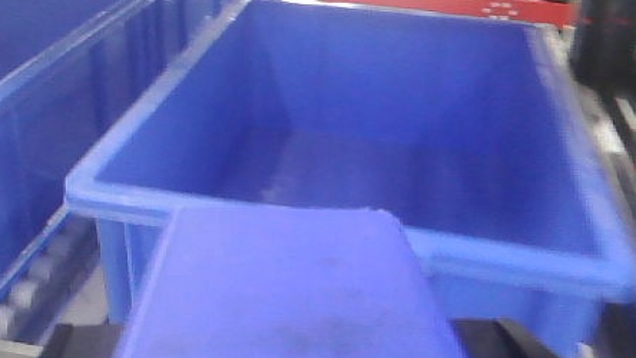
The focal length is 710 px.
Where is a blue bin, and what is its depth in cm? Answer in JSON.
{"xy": [429, 118], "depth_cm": 88.0}
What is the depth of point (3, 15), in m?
0.901
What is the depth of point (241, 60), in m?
0.846
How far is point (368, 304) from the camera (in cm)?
8.8
